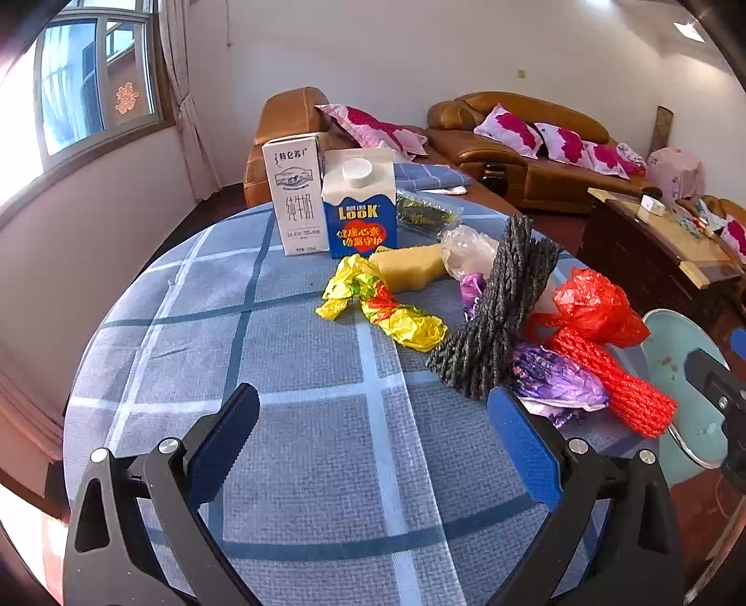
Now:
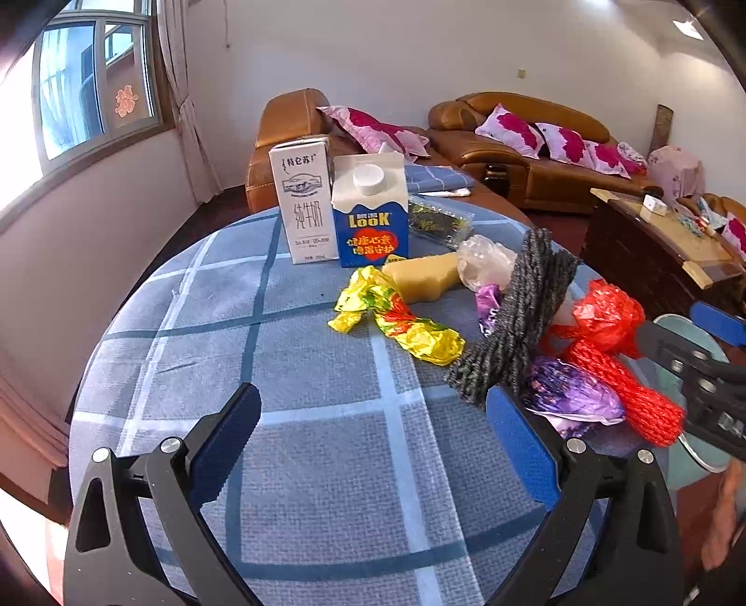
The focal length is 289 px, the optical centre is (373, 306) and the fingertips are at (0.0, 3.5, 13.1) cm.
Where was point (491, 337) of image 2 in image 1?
[472, 323]
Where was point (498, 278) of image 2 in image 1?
[482, 268]
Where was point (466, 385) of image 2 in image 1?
[446, 369]
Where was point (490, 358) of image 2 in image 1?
[470, 342]
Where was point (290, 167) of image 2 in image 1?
[282, 161]
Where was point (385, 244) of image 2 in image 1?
[374, 235]
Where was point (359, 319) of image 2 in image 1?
[345, 306]
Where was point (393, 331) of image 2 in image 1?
[376, 317]
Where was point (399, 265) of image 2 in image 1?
[386, 255]
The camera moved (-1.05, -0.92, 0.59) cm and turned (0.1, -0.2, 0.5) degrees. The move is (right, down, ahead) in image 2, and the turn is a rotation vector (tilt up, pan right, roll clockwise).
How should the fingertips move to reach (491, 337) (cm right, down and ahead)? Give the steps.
In image 1: (472, 323)
Lens distortion: too large to triangulate
Depth ≈ 16.7 cm
Right of the camera ≈ 7.3 cm
Down from the camera ≈ 1.9 cm
Offset = (right, down, depth) - fingertips = (7.3, 1.9, 16.7) - (0.0, 3.5, 13.1) = (7.3, -1.6, 3.6) cm
Between the fingers? no
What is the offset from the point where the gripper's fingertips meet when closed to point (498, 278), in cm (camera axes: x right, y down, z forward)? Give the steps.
In image 1: (482, 268)
Lens distortion: too large to triangulate
Depth ≈ 20.8 cm
Right of the camera ≈ 9.6 cm
Down from the camera ≈ -2.1 cm
Offset = (right, down, depth) - fingertips = (9.6, -2.1, 20.8) - (0.0, 3.5, 13.1) = (9.6, -5.6, 7.7) cm
Between the fingers? no
